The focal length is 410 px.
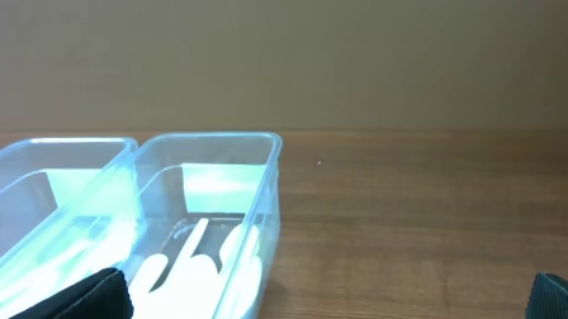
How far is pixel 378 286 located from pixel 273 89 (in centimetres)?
36.5

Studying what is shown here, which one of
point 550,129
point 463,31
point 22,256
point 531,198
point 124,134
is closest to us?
point 22,256

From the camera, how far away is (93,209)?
0.378m

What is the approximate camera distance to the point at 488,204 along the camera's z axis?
0.422m

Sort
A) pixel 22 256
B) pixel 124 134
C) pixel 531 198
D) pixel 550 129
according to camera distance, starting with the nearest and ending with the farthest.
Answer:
pixel 22 256, pixel 531 198, pixel 550 129, pixel 124 134

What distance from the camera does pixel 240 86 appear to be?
0.628m

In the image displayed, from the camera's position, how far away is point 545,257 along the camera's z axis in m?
0.343

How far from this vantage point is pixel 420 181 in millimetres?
473

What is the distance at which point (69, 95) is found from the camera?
0.688 meters

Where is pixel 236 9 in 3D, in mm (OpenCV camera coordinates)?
(-65, -208, 570)

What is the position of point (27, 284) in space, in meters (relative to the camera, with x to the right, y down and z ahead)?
(-0.221, 0.108, 0.386)

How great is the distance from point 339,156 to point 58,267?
0.331 meters

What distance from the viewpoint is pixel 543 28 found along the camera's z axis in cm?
50.7

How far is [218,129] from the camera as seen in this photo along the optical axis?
0.671 m

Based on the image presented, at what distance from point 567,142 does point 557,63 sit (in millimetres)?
110

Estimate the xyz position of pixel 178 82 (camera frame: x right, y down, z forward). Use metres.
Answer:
(-0.159, -0.118, 0.643)

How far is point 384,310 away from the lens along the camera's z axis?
31.5 cm

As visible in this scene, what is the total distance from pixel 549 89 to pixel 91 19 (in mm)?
667

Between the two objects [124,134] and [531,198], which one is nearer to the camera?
[531,198]

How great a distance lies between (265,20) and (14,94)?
1.433ft

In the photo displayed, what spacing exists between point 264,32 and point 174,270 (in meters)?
0.353

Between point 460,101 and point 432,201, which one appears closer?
point 432,201

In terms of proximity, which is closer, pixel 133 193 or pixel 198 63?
pixel 133 193
